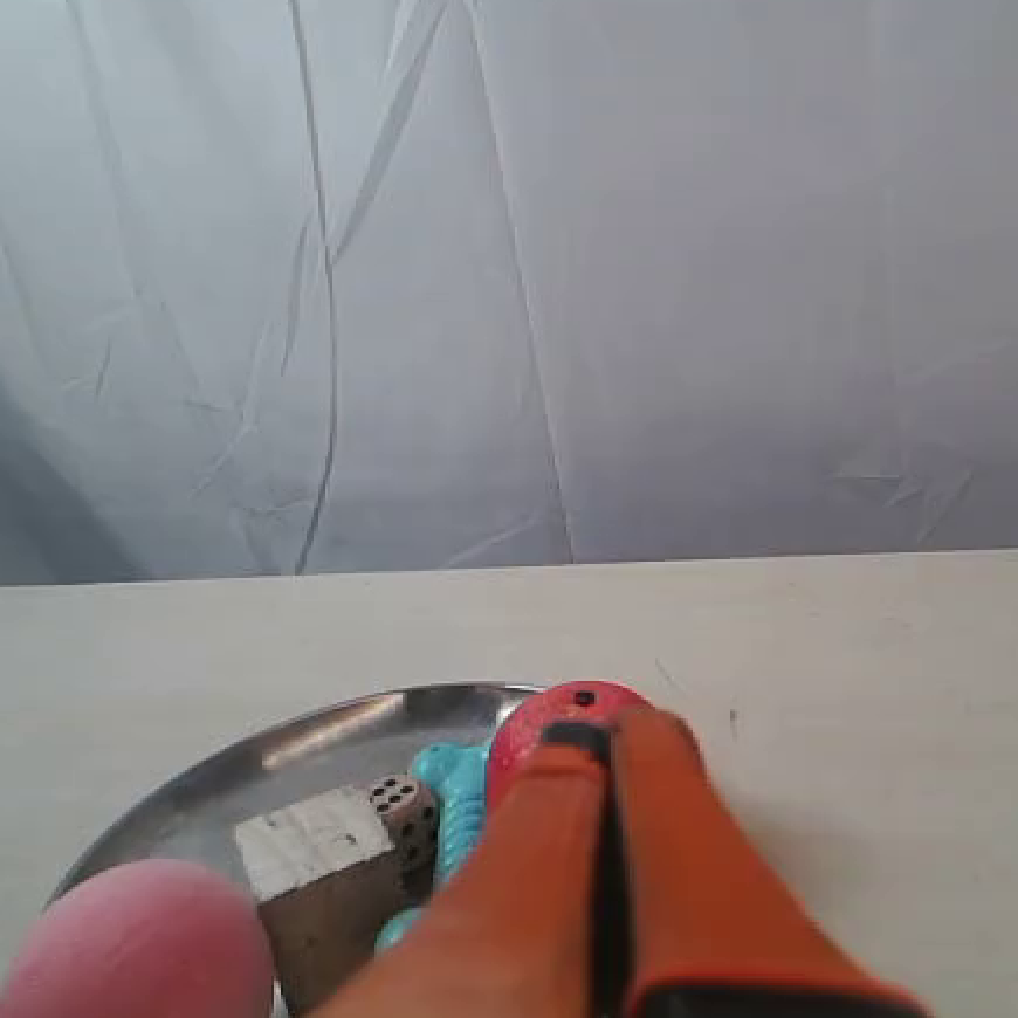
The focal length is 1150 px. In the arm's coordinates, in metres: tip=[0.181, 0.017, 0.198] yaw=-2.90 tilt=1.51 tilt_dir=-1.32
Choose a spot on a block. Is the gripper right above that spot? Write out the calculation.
Block: pixel (314, 845)
Going straight down, the gripper lands: below the image
Gap right in the image ≈ -0.132 m
Gap up in the image ≈ 0.234 m
Image right, in the arm's axes = (cos(yaw), sin(yaw)) = (cos(-2.90), sin(-2.90)) = (-0.971, -0.239)
Image up, in the arm's axes = (-sin(yaw), cos(yaw)) = (0.239, -0.971)
Move = gap right * image right + gap up * image up = -0.132 * (-0.971, -0.239) + 0.234 * (0.239, -0.971) = (0.184, -0.196) m
New position = tip + move = (0.181, 0.017) + (0.184, -0.196) = (0.365, -0.179) m
Length of the move = sqrt(0.184^2 + (-0.196)^2) = 0.269 m
Lined up (within 0.02 m)? 0.269 >= 0.02, so no
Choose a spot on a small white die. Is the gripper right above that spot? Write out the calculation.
Small white die: pixel (399, 806)
Going straight down, the gripper lands: below the image
Gap right in the image ≈ -0.113 m
Gap up in the image ≈ 0.280 m
Image right, in the arm's axes = (cos(yaw), sin(yaw)) = (cos(-2.90), sin(-2.90)) = (-0.971, -0.239)
Image up, in the arm's axes = (-sin(yaw), cos(yaw)) = (0.239, -0.971)
Move = gap right * image right + gap up * image up = -0.113 * (-0.971, -0.239) + 0.280 * (0.239, -0.971) = (0.177, -0.245) m
New position = tip + move = (0.181, 0.017) + (0.177, -0.245) = (0.358, -0.228) m
Length of the move = sqrt(0.177^2 + (-0.245)^2) = 0.302 m
Lined up (within 0.02 m)? 0.302 >= 0.02, so no
